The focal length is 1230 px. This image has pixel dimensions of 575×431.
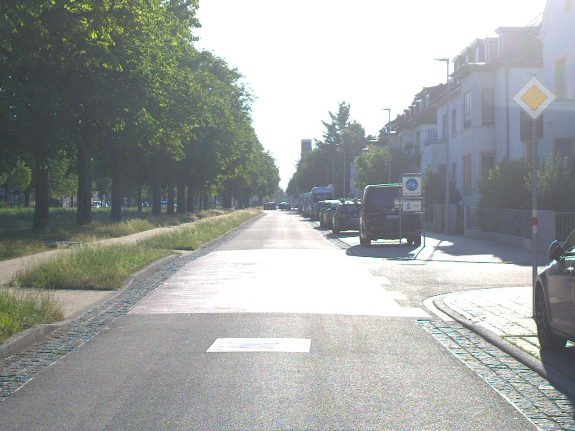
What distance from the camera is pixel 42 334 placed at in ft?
42.8

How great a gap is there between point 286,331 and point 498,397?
16.3 ft

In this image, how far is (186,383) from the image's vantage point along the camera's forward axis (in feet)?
32.1

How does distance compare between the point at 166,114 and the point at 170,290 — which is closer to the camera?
the point at 170,290

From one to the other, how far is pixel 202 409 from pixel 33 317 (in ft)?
17.1

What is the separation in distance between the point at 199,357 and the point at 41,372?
1.56 m

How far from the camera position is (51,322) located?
14.0m

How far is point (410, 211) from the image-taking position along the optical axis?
123ft

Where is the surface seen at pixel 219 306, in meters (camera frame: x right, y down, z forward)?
(-0.94, 1.25, 16.99)

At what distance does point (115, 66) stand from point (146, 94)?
1438 millimetres

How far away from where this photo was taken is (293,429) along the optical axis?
780cm

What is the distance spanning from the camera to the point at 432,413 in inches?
334

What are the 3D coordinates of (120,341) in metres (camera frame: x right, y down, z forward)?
(-1.73, 1.30, 12.78)

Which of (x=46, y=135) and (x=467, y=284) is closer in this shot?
(x=467, y=284)

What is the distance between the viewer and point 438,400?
357 inches

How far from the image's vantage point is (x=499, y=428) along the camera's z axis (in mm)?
8005

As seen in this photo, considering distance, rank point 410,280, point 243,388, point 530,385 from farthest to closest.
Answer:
point 410,280, point 530,385, point 243,388

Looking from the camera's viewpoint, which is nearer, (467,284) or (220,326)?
(220,326)

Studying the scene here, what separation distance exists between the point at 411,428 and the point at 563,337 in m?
4.29

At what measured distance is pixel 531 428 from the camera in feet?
26.2

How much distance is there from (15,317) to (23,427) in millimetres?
4985

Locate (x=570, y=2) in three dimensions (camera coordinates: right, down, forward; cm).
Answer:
(993, -744, 4314)

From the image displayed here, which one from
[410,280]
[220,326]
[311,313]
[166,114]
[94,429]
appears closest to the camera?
[94,429]
